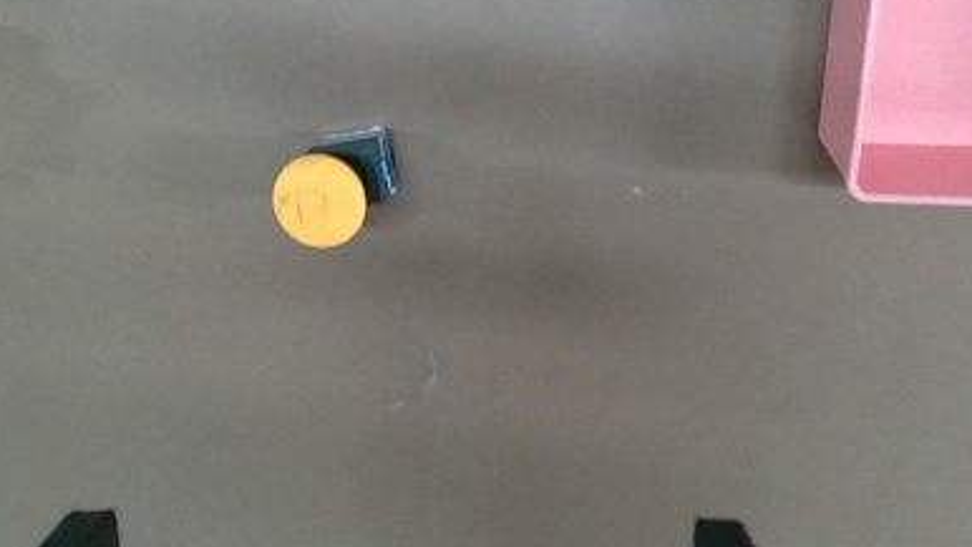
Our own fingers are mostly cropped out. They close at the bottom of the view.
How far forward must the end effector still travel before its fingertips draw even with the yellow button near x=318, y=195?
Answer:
24.0 cm.
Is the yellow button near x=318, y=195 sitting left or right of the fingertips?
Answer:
Left.
